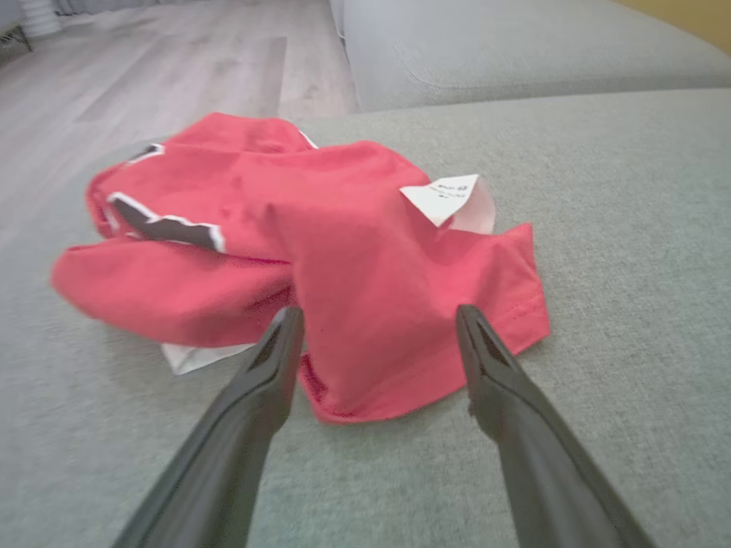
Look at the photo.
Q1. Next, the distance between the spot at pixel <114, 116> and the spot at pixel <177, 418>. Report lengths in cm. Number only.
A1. 157.3

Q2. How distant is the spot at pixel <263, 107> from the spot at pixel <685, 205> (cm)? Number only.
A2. 135.5

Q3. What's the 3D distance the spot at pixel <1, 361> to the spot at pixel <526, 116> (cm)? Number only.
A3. 39.4

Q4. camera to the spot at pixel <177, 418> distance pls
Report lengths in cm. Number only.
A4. 15.5

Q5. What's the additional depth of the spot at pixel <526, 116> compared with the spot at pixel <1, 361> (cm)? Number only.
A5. 13.9

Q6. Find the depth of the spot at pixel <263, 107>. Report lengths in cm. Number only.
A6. 134.2

